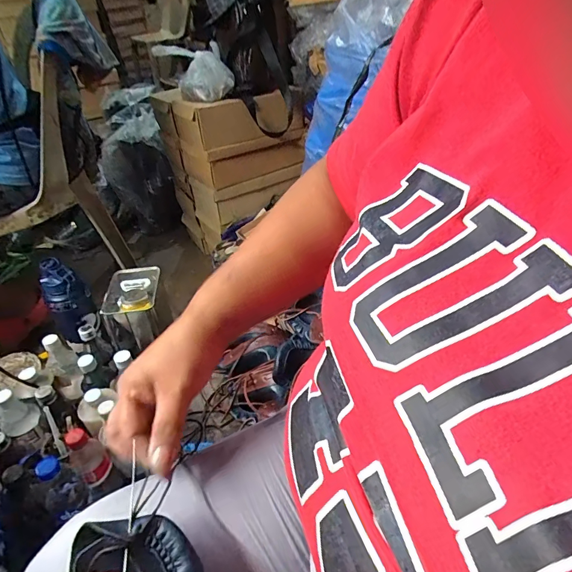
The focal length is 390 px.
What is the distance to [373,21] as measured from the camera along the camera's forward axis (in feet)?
2.203

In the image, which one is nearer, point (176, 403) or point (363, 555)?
point (363, 555)

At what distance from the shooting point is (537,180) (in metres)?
0.149

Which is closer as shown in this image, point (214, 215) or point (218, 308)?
point (218, 308)

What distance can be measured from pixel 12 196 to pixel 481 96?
91.4cm

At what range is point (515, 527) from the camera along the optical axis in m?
0.115

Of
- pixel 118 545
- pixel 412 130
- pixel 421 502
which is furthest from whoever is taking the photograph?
pixel 118 545

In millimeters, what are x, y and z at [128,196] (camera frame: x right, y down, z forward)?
(-583, -331, 1453)

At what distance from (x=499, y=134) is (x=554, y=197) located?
0.035 meters

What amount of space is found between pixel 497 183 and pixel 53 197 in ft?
3.039

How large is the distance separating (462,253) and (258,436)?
259mm

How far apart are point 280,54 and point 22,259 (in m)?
1.099

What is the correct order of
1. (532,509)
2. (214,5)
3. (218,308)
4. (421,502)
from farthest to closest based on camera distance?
(214,5), (218,308), (421,502), (532,509)

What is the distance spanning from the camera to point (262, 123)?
1.048 metres

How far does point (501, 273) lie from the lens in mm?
153

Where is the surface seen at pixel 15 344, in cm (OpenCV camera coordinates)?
(-69.9, 15.2, 101.6)

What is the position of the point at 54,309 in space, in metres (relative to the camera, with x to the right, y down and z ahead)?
(-0.498, 0.050, 0.844)

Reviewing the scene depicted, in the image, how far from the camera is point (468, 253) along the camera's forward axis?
0.164m

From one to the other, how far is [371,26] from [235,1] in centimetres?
47.5

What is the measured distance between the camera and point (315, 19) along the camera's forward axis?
3.209 ft

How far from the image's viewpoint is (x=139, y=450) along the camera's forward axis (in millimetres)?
295

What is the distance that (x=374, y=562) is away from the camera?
17.9 cm

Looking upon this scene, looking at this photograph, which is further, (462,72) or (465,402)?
(462,72)
